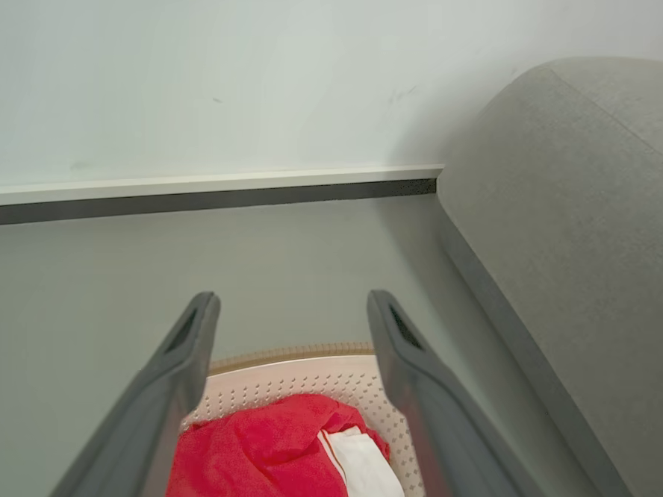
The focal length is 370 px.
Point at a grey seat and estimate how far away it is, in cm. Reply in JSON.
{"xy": [601, 180], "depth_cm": 36.2}
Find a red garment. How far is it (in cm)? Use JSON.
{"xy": [256, 477], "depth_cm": 34.3}
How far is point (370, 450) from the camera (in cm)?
39.7
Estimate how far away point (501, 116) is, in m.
0.465
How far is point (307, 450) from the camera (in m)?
0.372
